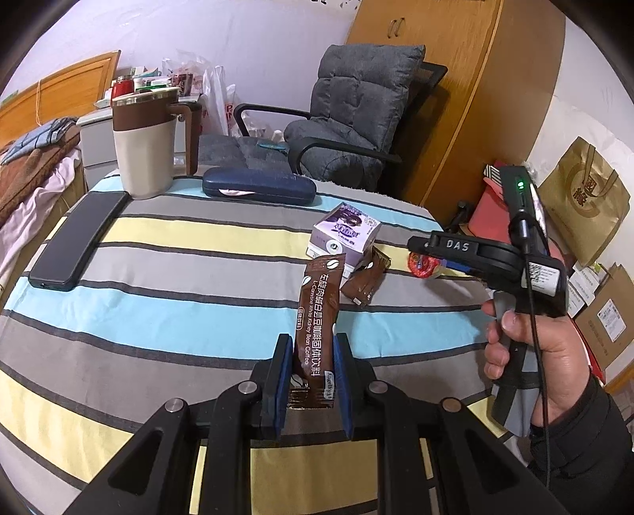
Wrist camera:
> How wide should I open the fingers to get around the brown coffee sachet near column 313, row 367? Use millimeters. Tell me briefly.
19 mm, roughly.
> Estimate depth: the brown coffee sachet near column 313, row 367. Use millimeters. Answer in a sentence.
It's 110 mm away.
